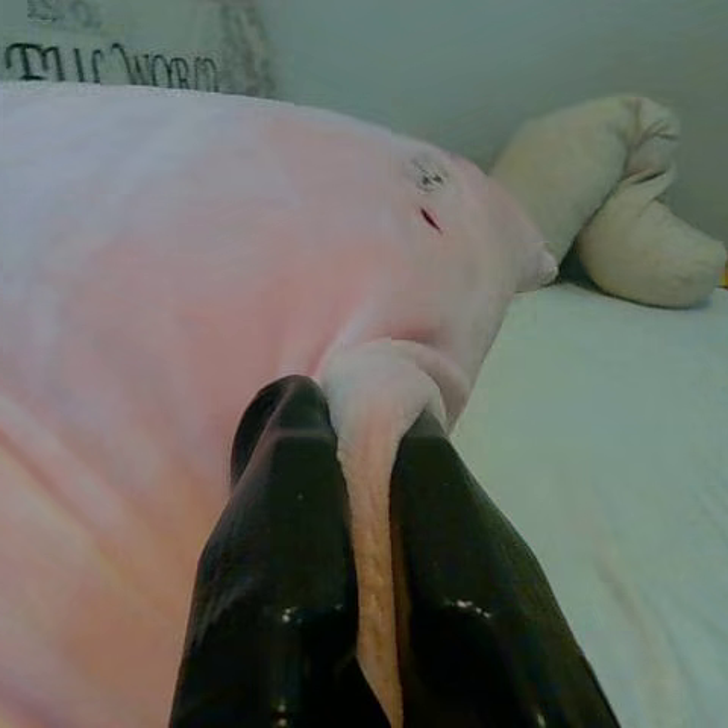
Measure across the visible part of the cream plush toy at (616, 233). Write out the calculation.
Actual size ≈ 30.9 cm
Edge pixels: (570, 108), (642, 302)
Size in pixels = √((642 − 570)² + (302 − 108)²) = 207 px
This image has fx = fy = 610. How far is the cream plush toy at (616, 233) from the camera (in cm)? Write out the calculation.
Depth = focal length × actual size / size in pixels = 610 × 30.9 / 207 = 91.1 cm
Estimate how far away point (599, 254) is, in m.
0.927
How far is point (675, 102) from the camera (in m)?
0.923
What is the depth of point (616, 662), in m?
0.342
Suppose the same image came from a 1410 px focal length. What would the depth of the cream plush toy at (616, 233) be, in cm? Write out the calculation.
Depth = focal length × actual size / size in pixels = 1410 × 30.9 / 207 = 210.5 cm
